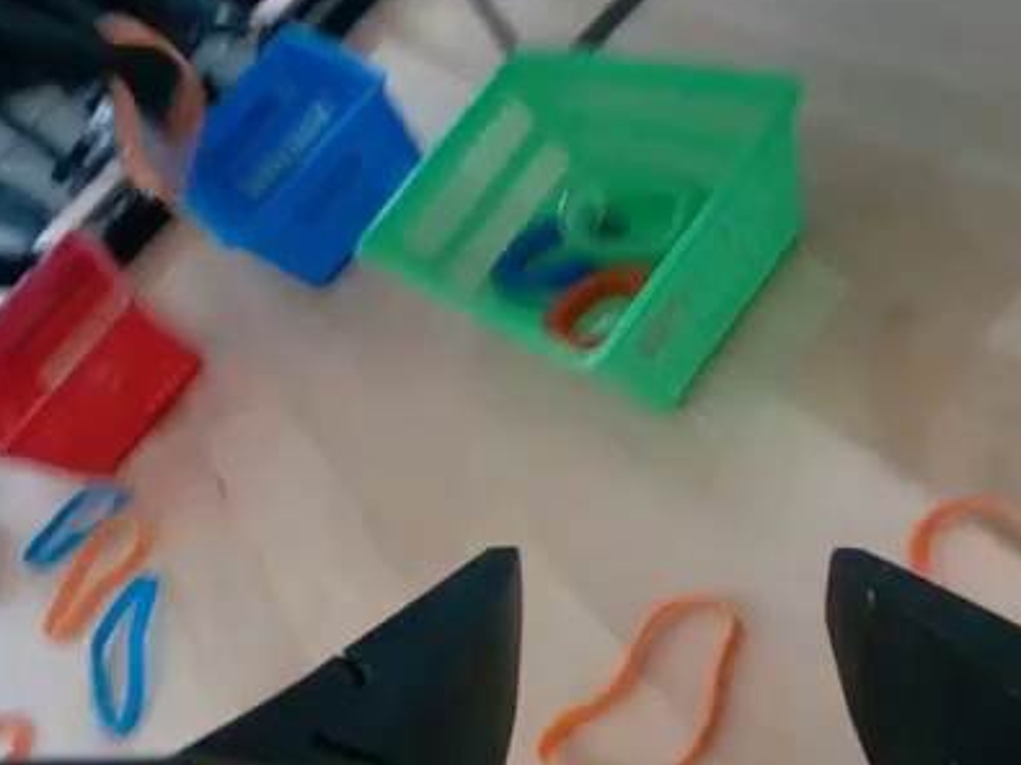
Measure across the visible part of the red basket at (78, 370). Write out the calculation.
Actual size ≈ 10.0 cm
Edges: (1, 453), (132, 300)
Size in the image = √((132 − 1)² + (453 − 300)²) = 201 px
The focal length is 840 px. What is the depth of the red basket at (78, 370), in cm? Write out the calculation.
Depth = focal length × actual size / size in the image = 840 × 10.0 / 201 = 41.8 cm
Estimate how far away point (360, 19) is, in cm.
60.0
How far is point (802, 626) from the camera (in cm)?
23.3
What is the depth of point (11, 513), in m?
0.504
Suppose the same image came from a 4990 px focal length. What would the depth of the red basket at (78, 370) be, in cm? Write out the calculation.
Depth = focal length × actual size / size in the image = 4990 × 10.0 / 201 = 248.3 cm
